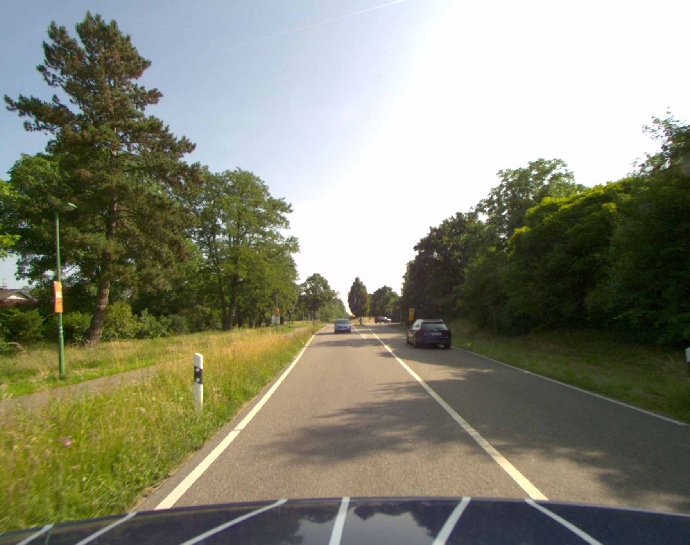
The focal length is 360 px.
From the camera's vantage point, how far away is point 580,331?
52.2ft

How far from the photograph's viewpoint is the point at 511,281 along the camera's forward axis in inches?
868

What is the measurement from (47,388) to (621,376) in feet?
50.2

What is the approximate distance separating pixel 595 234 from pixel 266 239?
3544 cm

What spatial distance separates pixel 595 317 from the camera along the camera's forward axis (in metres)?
15.6

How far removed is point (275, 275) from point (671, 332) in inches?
1299

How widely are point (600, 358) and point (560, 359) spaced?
4.64 feet

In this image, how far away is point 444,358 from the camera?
46.5 feet

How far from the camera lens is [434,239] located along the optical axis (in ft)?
134

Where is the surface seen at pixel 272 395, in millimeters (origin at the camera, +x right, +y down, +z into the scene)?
(-1603, 2733, 7619)

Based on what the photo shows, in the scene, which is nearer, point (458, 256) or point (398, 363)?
point (398, 363)

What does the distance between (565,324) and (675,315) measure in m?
7.55

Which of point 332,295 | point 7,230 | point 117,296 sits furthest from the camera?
point 332,295

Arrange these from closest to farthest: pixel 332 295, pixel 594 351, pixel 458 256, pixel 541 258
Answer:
pixel 594 351
pixel 541 258
pixel 458 256
pixel 332 295

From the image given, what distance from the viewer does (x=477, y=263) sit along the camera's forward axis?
107 feet

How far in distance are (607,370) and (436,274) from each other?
3019cm

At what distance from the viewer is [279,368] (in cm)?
1114

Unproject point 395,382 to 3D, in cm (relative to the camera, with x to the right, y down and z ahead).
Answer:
(127, 280, 868)

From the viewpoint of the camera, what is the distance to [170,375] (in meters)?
6.48

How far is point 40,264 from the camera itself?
24601 millimetres

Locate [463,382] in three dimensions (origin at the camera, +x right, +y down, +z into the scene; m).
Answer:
(3.06, 2.83, 8.82)

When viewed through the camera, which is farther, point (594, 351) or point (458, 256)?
point (458, 256)

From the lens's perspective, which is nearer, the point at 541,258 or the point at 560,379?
the point at 560,379
